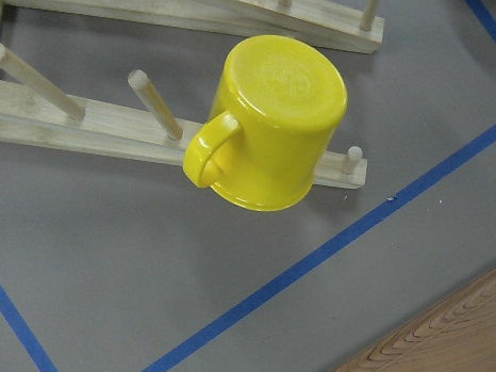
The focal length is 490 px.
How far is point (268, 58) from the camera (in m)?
0.25
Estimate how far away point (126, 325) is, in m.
0.34
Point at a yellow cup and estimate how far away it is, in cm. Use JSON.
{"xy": [279, 106], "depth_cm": 24.1}
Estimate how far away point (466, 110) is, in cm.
35.6
